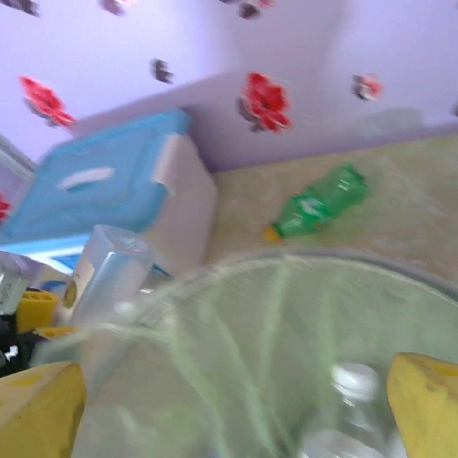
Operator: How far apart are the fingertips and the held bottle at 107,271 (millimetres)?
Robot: That's about 287 millimetres.
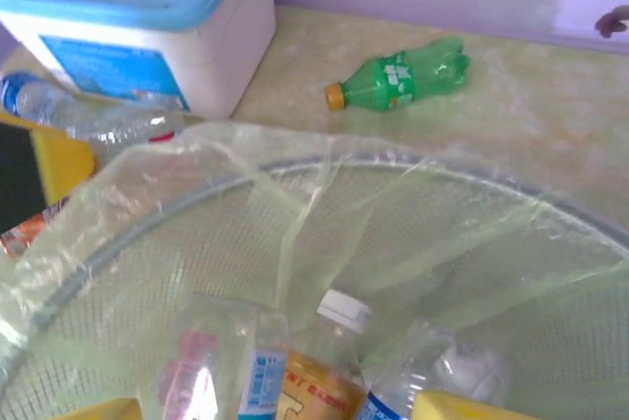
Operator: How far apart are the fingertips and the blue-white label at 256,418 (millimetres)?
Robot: That's about 119 millimetres.
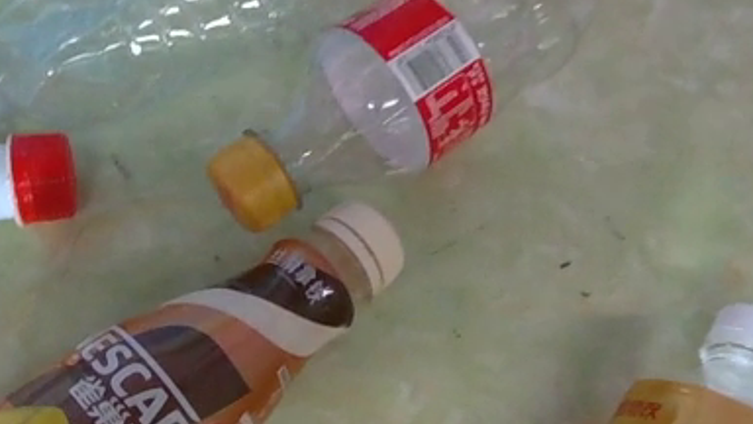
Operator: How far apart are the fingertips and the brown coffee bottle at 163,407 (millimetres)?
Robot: That's about 130 millimetres.
